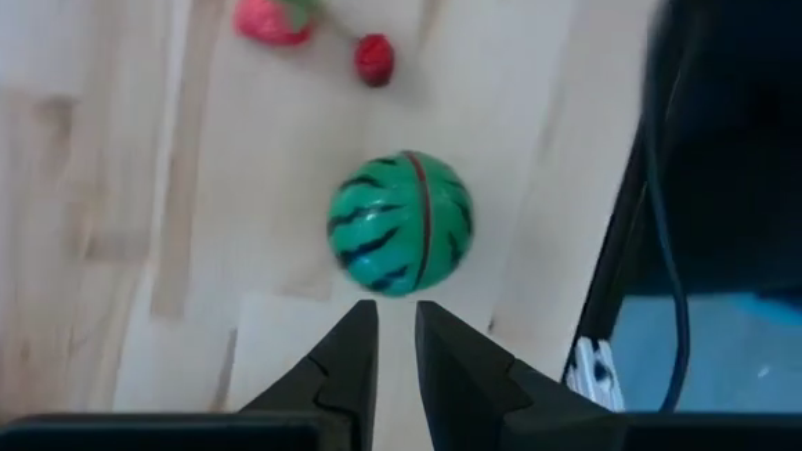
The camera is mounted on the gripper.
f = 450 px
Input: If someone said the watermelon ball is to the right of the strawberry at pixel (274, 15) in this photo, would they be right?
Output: yes
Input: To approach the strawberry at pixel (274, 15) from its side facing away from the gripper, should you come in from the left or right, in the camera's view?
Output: left
